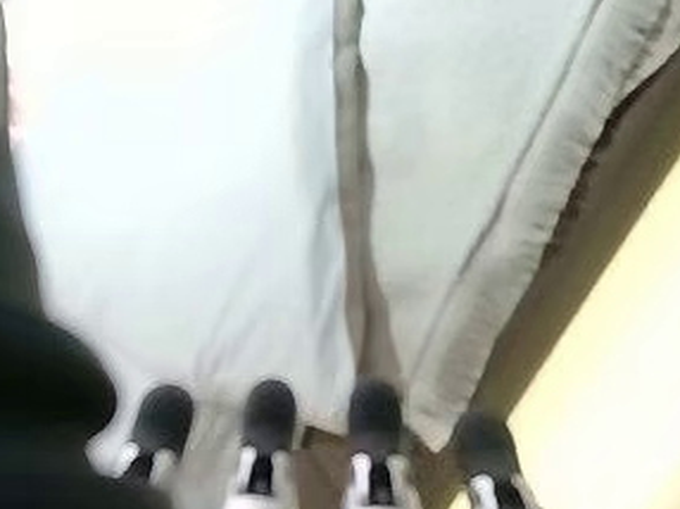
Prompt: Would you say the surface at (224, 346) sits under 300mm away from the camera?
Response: no

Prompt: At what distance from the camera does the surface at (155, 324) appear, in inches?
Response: about 32.2in

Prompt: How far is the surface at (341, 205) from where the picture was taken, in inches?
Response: about 25.8in

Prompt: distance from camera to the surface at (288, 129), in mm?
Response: about 700mm

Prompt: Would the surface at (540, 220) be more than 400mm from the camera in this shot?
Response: yes

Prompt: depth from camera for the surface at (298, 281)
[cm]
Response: about 67.1cm

